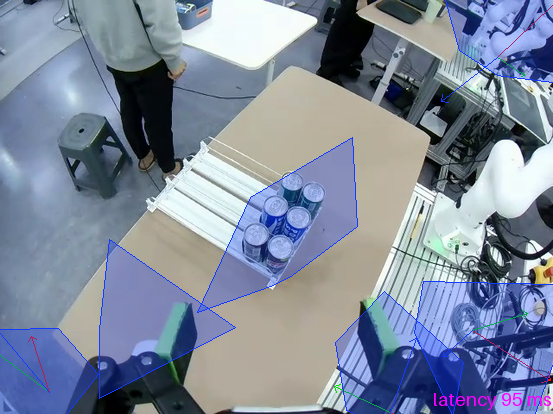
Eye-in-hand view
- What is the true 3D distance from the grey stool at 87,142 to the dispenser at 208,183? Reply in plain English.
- That's roughly 1.03 meters.
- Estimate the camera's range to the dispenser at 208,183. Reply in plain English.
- It's roughly 0.81 meters from the lens.
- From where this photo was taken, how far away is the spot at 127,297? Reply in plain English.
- It's roughly 0.65 meters from the lens.
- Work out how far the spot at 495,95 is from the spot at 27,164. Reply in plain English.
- approx 3.25 meters
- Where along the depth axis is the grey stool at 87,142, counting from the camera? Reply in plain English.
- Somewhere near 1.39 meters.
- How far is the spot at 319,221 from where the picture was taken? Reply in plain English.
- 0.81 meters or so.
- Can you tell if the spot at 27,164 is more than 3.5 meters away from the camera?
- no
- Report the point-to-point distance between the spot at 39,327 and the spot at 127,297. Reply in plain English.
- It comes to 1.24 meters.
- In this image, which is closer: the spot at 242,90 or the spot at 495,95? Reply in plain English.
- Looks like the spot at 495,95.
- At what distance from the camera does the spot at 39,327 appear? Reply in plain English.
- 1.27 meters, roughly.
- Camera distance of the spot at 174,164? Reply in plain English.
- About 1.80 meters from the camera.
